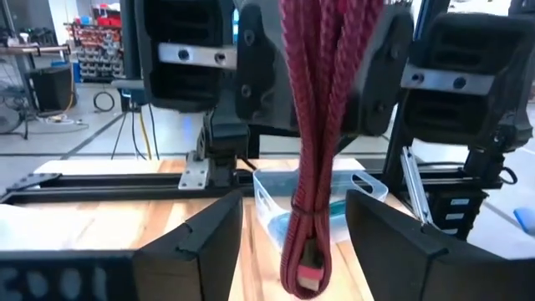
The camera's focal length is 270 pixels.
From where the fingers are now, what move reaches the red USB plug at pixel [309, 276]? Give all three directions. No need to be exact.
6 millimetres to the right, 28 millimetres down, 12 millimetres back
